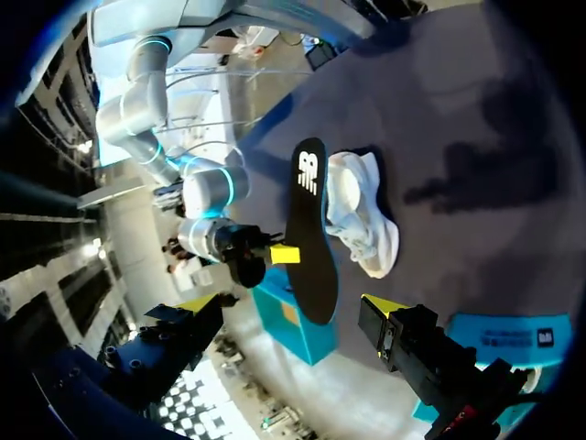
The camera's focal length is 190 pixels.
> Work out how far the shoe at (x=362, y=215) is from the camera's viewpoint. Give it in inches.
Around 13.1 in.
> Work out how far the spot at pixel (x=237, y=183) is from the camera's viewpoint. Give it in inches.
Around 18.1 in.
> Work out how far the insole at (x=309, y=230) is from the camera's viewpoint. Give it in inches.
Around 9.8 in.
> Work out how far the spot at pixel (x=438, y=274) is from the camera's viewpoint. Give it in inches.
Around 12.3 in.
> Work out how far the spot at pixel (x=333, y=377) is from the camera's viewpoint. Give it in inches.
Around 92.6 in.
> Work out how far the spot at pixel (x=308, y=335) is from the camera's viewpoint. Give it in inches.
Around 22.1 in.
